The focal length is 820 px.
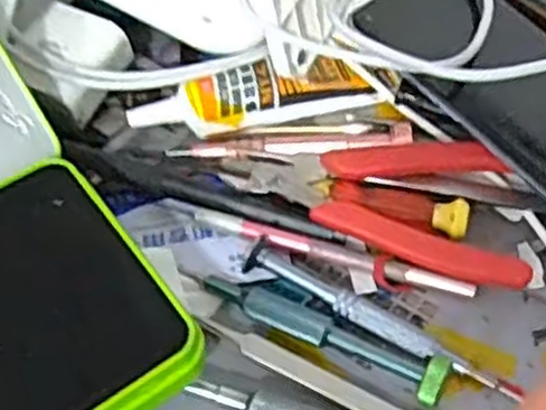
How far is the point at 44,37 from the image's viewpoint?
0.368 meters

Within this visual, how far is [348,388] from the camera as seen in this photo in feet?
0.982

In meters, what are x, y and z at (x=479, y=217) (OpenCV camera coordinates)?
(0.089, 0.006, 0.344)

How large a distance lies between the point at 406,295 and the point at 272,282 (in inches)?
2.13

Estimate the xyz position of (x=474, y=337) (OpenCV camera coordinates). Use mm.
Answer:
(79, 52, 311)

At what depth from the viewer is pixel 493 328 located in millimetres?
314

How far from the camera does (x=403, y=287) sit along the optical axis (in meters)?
0.326

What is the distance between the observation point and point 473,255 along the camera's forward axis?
31.9cm

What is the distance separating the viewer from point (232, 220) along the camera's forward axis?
33.7 cm

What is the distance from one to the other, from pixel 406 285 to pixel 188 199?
9.6 cm

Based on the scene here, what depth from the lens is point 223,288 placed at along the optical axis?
32.6 centimetres

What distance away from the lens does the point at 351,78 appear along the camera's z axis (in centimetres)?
37.3

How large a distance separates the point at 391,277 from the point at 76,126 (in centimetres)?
15.2

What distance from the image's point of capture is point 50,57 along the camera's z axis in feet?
1.180

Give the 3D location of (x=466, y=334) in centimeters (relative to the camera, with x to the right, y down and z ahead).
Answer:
(7.5, 5.0, 31.3)

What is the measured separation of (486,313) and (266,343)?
0.087 m

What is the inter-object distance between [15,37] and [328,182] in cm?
14.9

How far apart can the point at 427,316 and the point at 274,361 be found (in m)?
0.064
